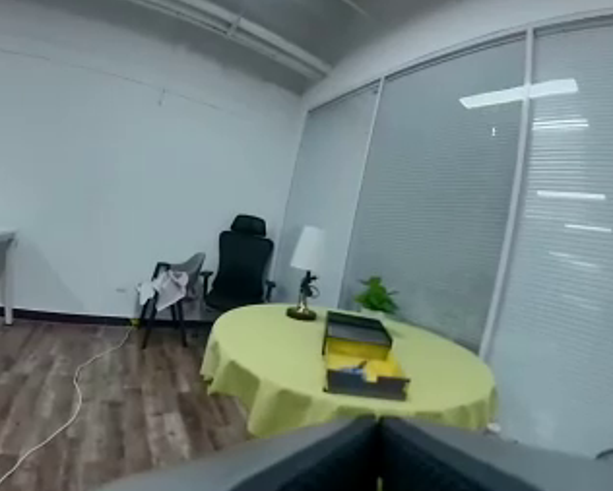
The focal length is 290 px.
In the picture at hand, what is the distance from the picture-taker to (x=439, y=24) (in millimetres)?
1615

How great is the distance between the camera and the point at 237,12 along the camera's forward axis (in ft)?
8.154

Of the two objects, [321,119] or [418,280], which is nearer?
[418,280]

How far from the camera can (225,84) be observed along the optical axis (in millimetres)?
2774

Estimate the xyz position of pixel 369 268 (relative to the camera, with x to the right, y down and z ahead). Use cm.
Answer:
(39.5, 14.5, 180.9)

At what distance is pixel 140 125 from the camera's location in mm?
2467

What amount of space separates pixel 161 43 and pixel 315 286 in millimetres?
2641

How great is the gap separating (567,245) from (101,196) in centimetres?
319.7

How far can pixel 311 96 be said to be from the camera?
295.2 centimetres

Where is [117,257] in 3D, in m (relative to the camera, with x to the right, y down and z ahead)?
(-1.693, 0.079, 2.490)

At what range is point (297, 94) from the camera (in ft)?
10.272

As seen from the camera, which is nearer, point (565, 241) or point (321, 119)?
point (565, 241)

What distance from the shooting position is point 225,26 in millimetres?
2256

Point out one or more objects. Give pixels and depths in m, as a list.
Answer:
- box [363, 360]: 0.794 m

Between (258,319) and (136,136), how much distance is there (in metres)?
2.280

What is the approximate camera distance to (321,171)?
2514 millimetres

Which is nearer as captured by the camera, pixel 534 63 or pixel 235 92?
pixel 534 63

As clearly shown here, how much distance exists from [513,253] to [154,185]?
278.8 cm
